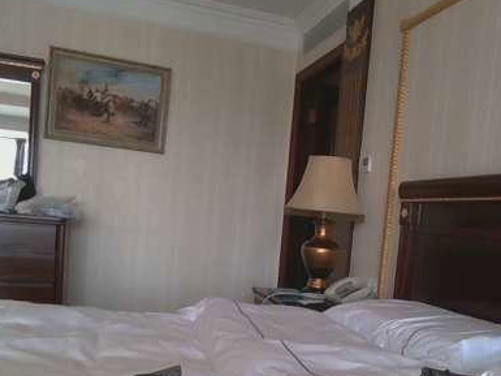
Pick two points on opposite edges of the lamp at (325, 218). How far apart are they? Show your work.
Actual size ≈ 59.4 cm
Edge pixels: (312, 156), (335, 264)
Size in the image = sqrt((335 - 312)^2 + (264 - 156)^2) = 110 px
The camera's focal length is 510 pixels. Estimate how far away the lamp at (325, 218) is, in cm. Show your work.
Distance = focal length * actual size / size in the image = 510 * 59.4 / 110 = 275.4 cm
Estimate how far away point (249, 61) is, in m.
3.883
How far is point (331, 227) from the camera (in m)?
2.797
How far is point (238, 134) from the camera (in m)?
3.912
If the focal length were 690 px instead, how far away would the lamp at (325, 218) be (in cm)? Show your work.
Distance = focal length * actual size / size in the image = 690 * 59.4 / 110 = 372.6 cm
